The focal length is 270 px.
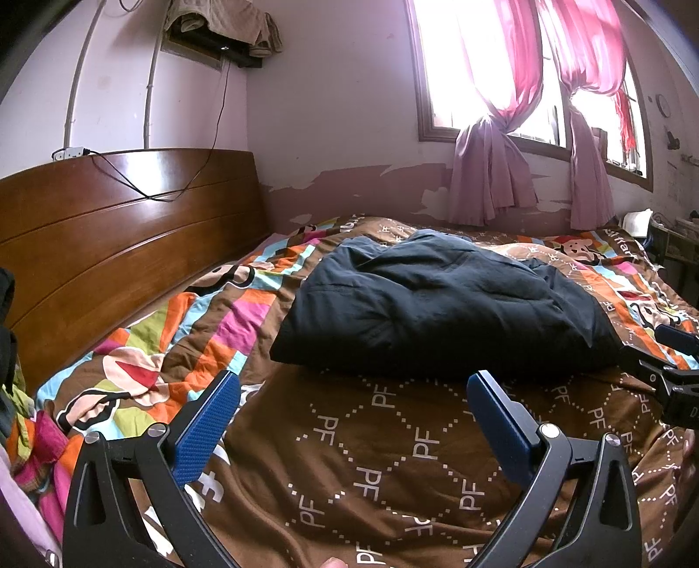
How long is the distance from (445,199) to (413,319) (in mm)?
1127

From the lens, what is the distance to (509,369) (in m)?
0.273

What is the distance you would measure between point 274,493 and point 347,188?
1.307m

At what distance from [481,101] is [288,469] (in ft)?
4.921

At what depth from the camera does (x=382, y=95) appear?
1049 millimetres

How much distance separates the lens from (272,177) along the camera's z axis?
1309 millimetres

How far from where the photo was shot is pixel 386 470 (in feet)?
0.707

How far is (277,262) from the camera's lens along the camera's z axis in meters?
0.817

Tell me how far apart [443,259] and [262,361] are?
1.133 ft

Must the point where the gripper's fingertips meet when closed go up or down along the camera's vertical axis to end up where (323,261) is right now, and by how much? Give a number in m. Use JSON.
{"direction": "up", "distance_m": 0.083}

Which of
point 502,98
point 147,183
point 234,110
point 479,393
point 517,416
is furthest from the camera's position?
point 234,110

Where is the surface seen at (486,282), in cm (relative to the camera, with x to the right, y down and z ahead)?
(17.0, -1.5, 30.9)

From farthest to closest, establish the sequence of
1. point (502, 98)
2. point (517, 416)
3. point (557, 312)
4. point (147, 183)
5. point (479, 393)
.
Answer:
1. point (502, 98)
2. point (147, 183)
3. point (557, 312)
4. point (479, 393)
5. point (517, 416)

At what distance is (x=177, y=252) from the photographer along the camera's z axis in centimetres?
73.3

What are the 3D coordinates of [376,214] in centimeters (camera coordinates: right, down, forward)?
(12.7, -40.5, 131.3)

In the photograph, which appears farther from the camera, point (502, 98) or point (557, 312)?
point (502, 98)

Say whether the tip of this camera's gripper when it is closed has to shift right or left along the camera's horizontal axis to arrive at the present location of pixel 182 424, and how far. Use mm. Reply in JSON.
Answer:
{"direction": "left", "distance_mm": 57}

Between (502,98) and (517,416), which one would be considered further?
(502,98)

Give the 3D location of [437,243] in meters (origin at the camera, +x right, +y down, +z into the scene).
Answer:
(0.129, -0.076, 0.379)

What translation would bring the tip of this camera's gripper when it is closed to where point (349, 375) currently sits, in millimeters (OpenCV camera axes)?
(-2, 64, 184)

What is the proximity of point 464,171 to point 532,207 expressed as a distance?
430mm

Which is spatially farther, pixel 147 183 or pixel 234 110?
pixel 234 110

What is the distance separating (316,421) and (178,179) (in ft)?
2.901

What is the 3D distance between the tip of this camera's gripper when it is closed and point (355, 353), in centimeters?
15.6

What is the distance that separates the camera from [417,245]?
0.381 meters

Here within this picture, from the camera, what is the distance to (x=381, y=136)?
3.752 feet

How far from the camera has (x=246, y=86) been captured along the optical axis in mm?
1094
